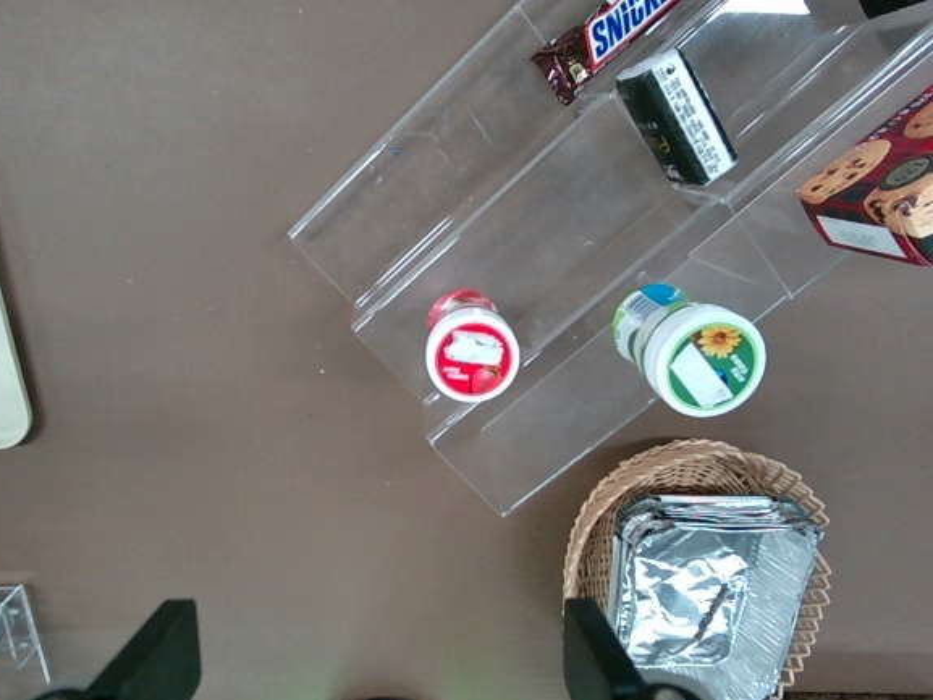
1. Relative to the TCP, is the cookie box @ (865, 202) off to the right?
Yes.
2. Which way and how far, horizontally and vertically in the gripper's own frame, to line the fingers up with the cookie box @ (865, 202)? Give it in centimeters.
Move the gripper 22.4 centimeters to the right and 12.4 centimeters up.
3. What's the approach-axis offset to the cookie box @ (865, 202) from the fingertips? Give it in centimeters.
16.3 centimeters from the fingertips.
